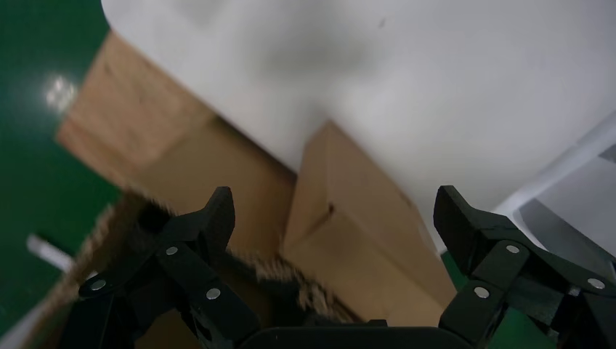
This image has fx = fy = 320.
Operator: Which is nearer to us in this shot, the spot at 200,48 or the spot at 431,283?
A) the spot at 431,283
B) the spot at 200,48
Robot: A)
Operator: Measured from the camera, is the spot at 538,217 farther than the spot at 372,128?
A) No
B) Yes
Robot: B)
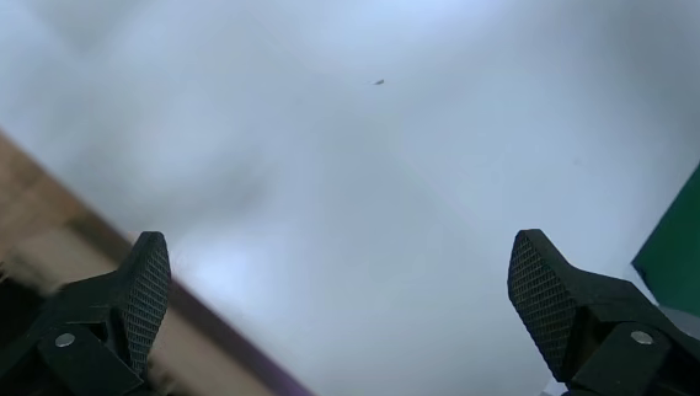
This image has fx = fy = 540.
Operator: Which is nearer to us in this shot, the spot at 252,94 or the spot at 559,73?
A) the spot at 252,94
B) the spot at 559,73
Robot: A)
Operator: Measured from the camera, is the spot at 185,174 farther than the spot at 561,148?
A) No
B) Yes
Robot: A)
